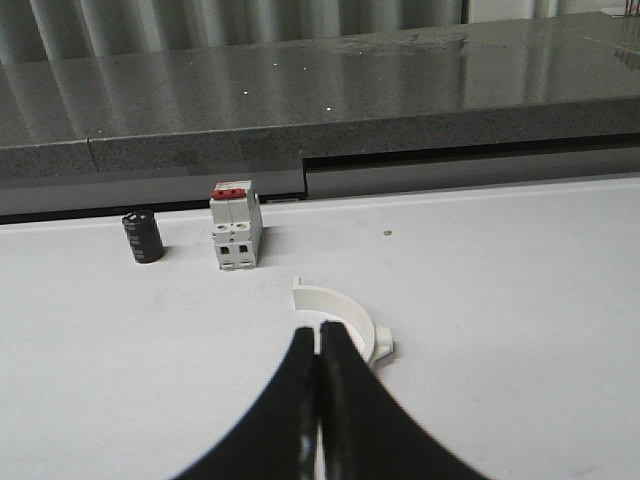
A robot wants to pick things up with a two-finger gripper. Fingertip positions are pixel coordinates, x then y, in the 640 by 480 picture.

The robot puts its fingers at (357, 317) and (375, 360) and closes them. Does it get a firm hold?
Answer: No

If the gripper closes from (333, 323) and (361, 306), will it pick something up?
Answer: Yes

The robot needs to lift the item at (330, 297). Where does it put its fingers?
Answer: [[320, 327], [418, 332]]

